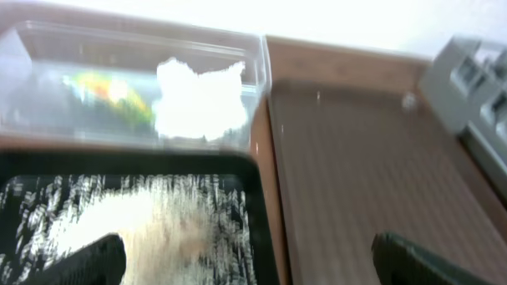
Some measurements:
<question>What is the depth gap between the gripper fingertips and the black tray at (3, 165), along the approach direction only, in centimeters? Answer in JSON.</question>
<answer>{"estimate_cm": 15.8}</answer>
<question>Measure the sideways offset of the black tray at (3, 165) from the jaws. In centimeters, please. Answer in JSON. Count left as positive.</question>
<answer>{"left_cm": 23.9}</answer>
